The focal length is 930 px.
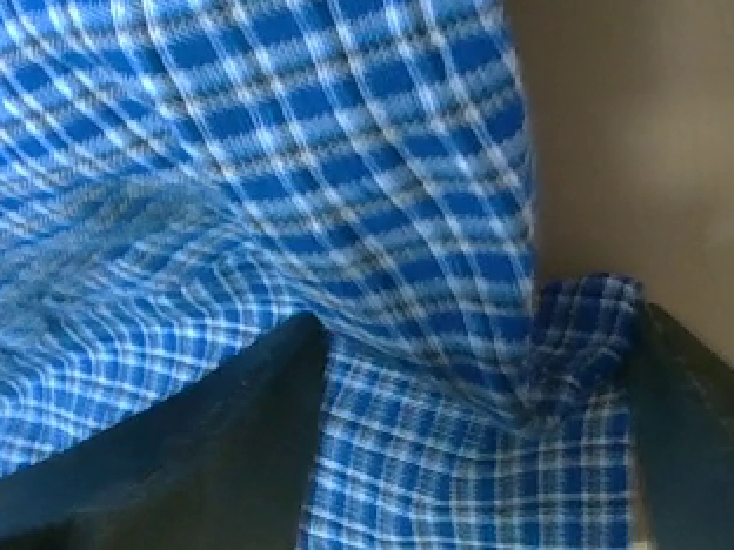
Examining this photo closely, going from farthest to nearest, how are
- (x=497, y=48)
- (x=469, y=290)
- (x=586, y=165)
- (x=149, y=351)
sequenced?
(x=149, y=351), (x=586, y=165), (x=469, y=290), (x=497, y=48)

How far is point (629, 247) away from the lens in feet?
0.46

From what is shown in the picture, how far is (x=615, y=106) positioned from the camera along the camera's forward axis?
134mm

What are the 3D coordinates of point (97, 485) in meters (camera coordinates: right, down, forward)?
(-0.023, 0.018, 0.085)

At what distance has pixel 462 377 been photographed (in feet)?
0.39

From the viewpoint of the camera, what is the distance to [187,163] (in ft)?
0.35

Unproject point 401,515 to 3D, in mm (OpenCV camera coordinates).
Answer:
(6, 43, 169)

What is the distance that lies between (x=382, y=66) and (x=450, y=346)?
0.04 metres

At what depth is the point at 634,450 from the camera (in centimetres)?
14.4

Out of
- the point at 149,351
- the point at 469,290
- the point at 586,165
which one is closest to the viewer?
the point at 469,290

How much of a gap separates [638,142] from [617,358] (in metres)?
0.03

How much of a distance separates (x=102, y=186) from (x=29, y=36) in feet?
0.08

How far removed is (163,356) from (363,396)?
49 mm

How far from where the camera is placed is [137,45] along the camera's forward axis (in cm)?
8.8

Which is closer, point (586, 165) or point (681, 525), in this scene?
point (681, 525)

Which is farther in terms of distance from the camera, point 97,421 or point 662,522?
point 97,421

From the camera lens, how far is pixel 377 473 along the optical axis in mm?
169

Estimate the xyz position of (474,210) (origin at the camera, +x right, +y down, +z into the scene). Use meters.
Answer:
(0.011, -0.006, 0.091)

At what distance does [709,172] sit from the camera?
0.13m

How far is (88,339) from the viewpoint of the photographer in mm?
201

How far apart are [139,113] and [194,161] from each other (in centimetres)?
1.0

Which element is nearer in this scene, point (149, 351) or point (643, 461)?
point (643, 461)
